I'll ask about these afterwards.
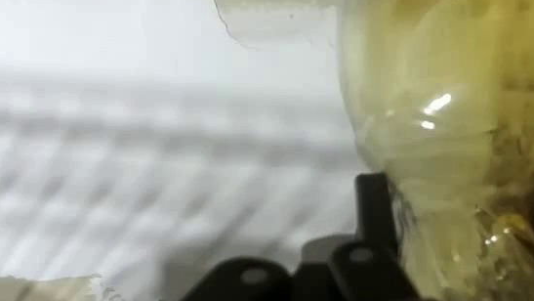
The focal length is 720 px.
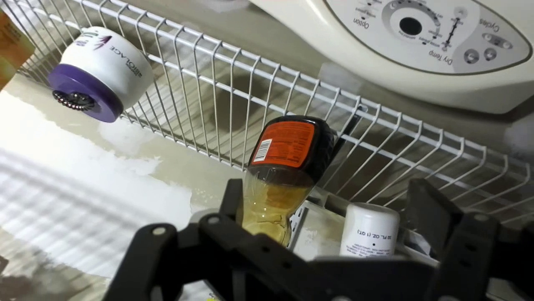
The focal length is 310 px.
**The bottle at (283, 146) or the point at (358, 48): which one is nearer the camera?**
The bottle at (283, 146).

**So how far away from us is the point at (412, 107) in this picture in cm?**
About 52.5 centimeters.

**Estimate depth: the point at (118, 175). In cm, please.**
About 60.6 centimeters.

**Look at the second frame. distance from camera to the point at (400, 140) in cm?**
About 36.1 centimeters.

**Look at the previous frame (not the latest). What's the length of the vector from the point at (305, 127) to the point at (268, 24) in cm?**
About 6.7 centimeters.

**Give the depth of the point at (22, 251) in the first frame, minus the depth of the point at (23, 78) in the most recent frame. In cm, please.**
-19.5 centimeters.

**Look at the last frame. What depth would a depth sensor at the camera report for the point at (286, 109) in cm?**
About 38.9 centimeters.

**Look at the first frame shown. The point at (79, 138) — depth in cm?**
About 47.2 centimeters.

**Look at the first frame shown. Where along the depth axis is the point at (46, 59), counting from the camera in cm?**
About 47.9 centimeters.

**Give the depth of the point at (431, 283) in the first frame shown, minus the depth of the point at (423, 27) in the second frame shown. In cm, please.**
-30.5 centimeters.

